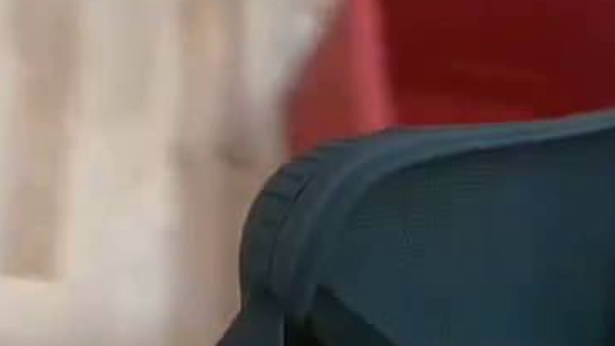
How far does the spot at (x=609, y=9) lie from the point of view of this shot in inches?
Approximately 19.9 inches.

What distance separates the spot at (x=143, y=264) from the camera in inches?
Approximately 17.2 inches.

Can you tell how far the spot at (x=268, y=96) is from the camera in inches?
Approximately 21.8 inches.

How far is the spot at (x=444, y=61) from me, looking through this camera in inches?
Approximately 21.7 inches.

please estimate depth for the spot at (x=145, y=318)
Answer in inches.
Approximately 16.6 inches.

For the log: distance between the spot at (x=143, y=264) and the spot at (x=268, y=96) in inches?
Approximately 8.5 inches.

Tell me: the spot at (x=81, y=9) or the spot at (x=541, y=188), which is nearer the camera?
The spot at (x=541, y=188).

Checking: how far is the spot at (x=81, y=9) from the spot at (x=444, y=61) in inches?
Approximately 13.8 inches.

